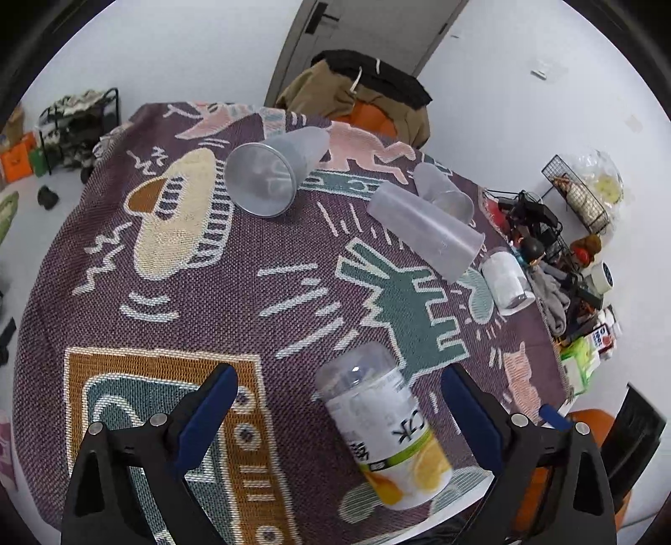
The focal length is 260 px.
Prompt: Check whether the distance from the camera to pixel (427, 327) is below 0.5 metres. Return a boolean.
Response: True

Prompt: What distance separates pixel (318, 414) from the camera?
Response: 19.4 centimetres.

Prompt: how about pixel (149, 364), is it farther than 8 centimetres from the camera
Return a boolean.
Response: True

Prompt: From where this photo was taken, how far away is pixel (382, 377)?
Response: 16.7 centimetres.

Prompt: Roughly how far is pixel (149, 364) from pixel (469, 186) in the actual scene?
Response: 70.7 centimetres.

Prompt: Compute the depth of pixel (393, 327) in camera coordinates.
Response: 26.9 centimetres.

